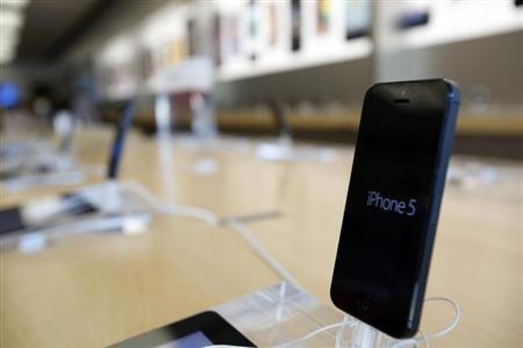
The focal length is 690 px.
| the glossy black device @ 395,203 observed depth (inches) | 13.3 |
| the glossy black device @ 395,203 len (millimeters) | 122 |
